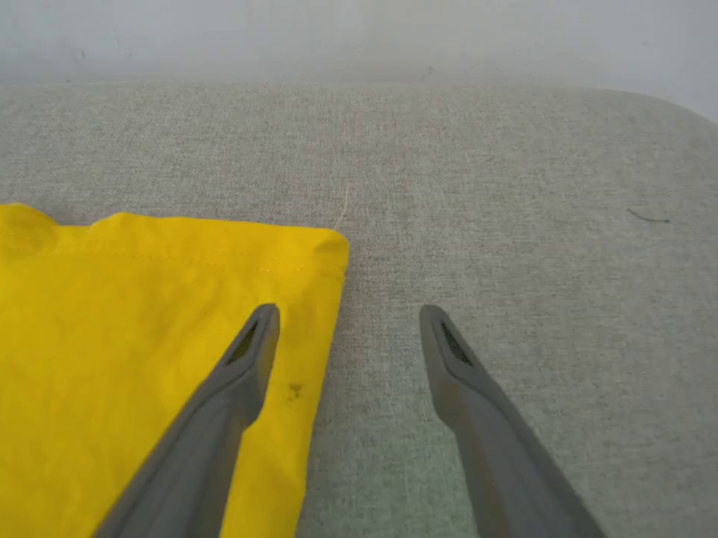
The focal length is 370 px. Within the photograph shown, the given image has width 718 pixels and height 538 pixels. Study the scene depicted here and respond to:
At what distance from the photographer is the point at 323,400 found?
0.120m

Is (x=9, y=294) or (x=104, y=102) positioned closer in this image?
(x=9, y=294)

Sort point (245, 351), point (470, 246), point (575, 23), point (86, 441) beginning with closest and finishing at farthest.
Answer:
1. point (245, 351)
2. point (86, 441)
3. point (470, 246)
4. point (575, 23)

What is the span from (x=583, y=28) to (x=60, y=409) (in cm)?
37.9

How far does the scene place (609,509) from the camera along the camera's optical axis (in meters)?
0.116

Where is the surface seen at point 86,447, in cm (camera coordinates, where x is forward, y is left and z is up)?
(10.7, 8.3, -5.5)

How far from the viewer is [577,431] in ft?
0.411

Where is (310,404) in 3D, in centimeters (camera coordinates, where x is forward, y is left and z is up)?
(11.5, 1.5, -4.3)

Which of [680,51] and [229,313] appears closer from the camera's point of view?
[229,313]

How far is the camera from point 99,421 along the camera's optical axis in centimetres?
11.1

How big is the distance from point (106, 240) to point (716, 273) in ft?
0.847

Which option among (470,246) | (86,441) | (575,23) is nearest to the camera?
(86,441)

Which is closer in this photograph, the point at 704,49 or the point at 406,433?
the point at 406,433

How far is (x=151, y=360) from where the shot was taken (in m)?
0.120

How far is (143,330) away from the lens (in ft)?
0.404

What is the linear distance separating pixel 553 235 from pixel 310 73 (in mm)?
237

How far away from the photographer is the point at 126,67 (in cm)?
28.4

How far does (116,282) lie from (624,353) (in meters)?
0.190

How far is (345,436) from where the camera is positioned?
4.58 inches

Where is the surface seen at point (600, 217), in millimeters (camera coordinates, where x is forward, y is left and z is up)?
(167, -109, 23)

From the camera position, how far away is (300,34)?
10.57 inches

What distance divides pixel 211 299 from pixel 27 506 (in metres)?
0.079

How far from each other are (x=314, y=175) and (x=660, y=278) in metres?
0.155
